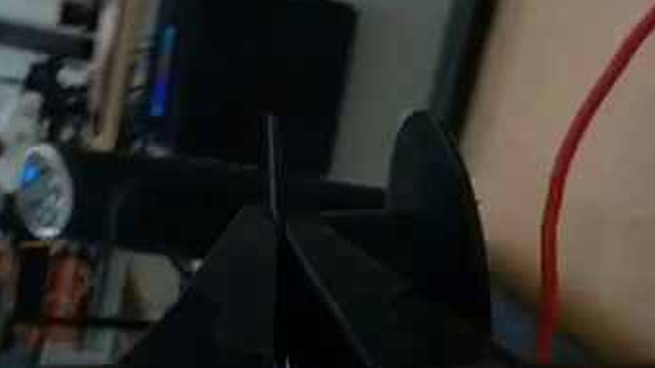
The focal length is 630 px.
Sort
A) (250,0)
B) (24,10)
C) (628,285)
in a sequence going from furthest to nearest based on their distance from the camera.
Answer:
(24,10) > (250,0) > (628,285)

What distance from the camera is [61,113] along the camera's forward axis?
8.070ft

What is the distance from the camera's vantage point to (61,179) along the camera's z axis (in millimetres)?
735

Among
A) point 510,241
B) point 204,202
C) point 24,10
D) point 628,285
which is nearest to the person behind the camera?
point 628,285

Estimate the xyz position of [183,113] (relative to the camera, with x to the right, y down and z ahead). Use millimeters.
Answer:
(-447, -217, 1880)

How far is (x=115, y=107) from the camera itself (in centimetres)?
211.6

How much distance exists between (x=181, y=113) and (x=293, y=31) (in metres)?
0.456

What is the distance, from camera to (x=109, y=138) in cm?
211.0

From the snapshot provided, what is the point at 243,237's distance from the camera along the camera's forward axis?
0.300ft

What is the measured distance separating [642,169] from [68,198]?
0.629 m

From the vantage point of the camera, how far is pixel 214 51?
6.231ft

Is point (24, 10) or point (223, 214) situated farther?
point (24, 10)

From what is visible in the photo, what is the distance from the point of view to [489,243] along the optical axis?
14.03 inches

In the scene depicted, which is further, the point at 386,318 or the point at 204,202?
the point at 204,202

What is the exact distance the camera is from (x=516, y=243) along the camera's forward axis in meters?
0.340

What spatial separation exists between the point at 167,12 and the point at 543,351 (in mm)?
2148

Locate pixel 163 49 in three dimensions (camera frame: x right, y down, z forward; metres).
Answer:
(-0.595, -0.487, 2.183)

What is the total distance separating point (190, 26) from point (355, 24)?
56.2 centimetres

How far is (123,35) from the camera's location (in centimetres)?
208.9

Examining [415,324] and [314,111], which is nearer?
[415,324]

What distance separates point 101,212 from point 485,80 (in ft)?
1.757

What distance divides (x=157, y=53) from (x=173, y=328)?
7.710 feet

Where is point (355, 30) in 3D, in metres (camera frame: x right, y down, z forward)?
(0.087, -0.520, 2.115)
